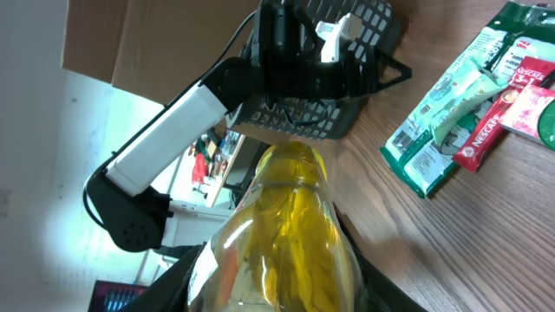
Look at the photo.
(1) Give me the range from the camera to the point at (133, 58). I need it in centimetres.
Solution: 76.2 cm.
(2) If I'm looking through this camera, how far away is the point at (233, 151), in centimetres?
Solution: 215.1 cm.
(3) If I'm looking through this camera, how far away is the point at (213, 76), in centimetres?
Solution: 36.7 cm.
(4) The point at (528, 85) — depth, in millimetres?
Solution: 341 mm.
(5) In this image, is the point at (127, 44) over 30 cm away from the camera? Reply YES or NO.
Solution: YES.
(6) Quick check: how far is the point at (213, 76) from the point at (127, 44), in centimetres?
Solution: 52.4 cm.
